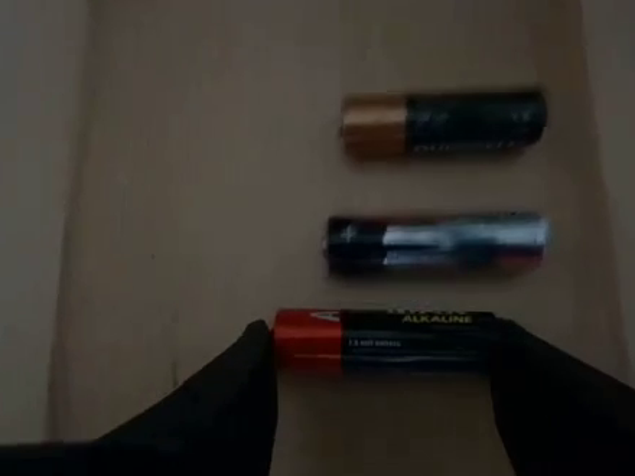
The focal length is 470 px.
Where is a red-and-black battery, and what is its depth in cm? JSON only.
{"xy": [383, 339], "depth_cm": 10.0}
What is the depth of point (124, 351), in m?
0.110
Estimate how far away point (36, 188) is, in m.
0.118
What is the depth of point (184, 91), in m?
0.122
